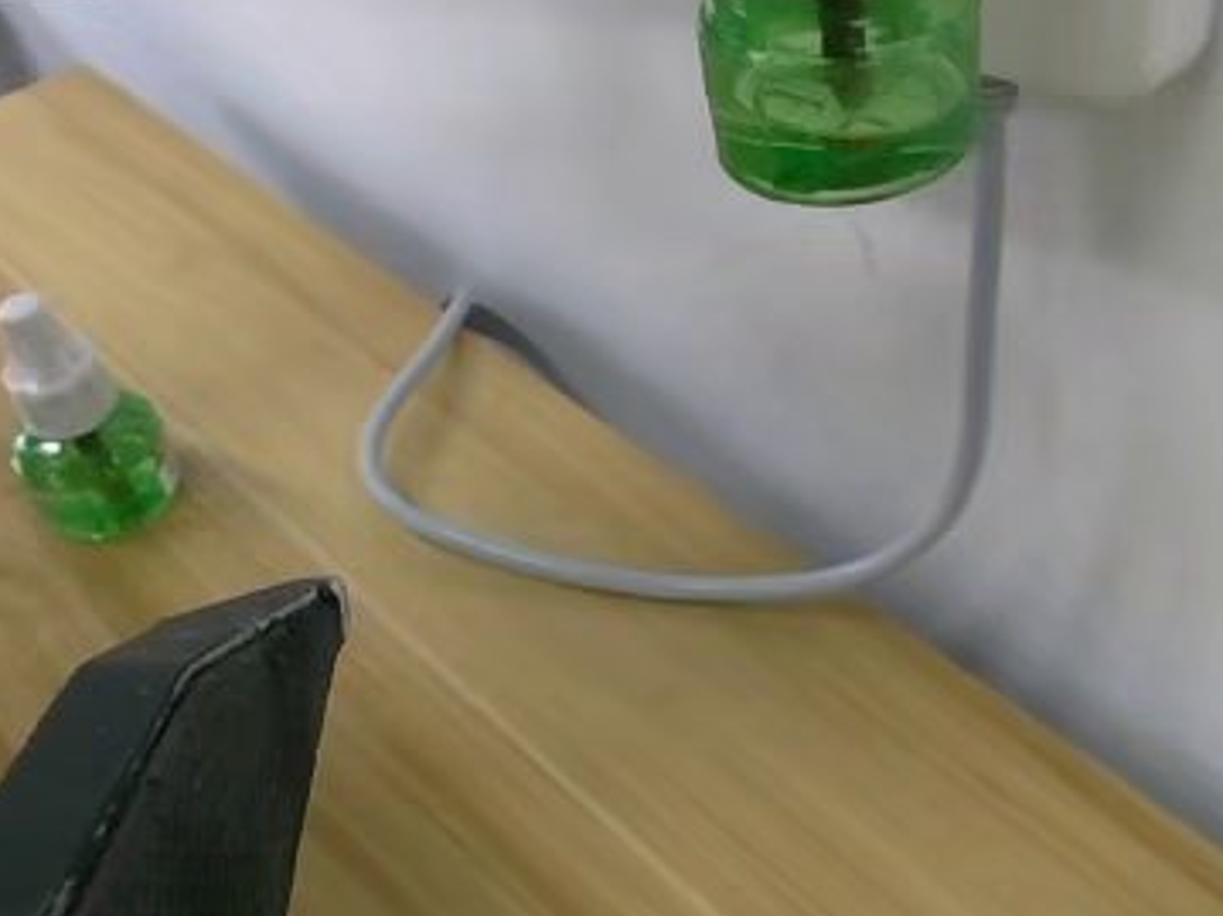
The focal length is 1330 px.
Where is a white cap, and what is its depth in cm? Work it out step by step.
Position in the image: (59, 389)
Edges: (14, 294), (84, 434)
Size in the image = √((84 − 14)² + (434 − 294)²) = 157 px
Real size ≈ 4.4 cm
Depth = focal length × real size ÷ size in the image = 1330 × 4.4 ÷ 157 = 37.3 cm
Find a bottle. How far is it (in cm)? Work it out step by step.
Position in the image: (90, 458)
Edges: (15, 448), (120, 385)
Size in the image = √((120 − 15)² + (448 − 385)²) = 122 px
Real size ≈ 3.6 cm
Depth = focal length × real size ÷ size in the image = 1330 × 3.6 ÷ 122 = 39.2 cm
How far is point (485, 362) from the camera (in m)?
0.458
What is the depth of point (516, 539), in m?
0.402
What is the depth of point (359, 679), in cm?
37.1
